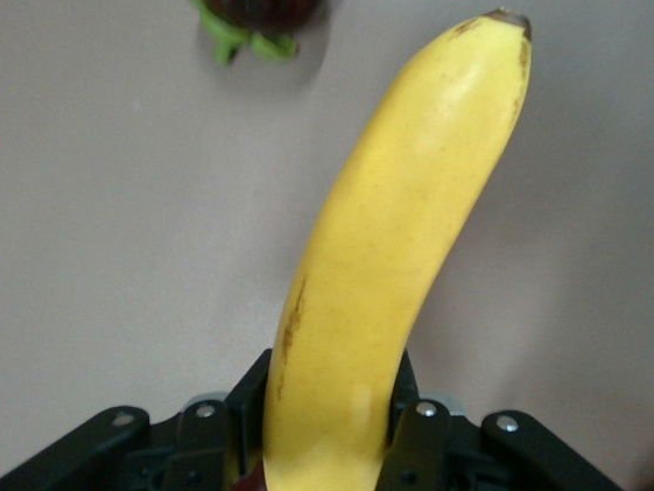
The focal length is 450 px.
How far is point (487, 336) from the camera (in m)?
0.23
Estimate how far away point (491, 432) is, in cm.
10.6
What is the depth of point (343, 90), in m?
0.22
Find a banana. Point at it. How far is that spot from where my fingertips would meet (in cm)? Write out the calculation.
Where the fingertips would meet: pixel (332, 387), depth ≈ 16.4 cm
Banana: pixel (407, 188), depth ≈ 11.4 cm
Ahead = object depth − fingertip depth = 11.4 − 16.4 = -5.0 cm
Right of the fingertips ≈ 2.2 cm
Down from the fingertips ≈ -6.9 cm
Total distance = √(ahead² + right² + down²) = √((-5.0)² + 2.2² + (-6.9)²) = 8.8 cm
